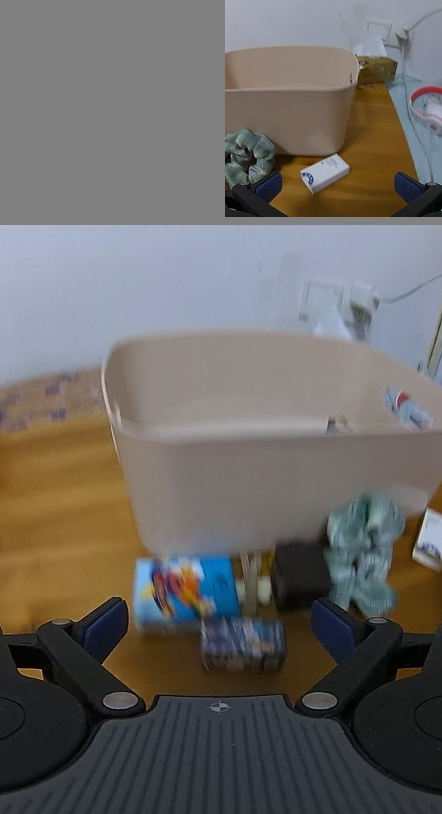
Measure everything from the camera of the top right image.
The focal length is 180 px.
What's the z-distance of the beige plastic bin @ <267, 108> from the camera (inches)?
roughly 7.0 inches
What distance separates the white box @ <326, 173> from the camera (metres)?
roughly 0.218 metres
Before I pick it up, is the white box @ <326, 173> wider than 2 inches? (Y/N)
N
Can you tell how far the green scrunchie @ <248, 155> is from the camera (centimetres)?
roughly 20.5 centimetres
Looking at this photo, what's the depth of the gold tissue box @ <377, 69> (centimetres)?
roughly 44.1 centimetres
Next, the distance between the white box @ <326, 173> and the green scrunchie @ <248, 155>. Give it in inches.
roughly 4.1 inches
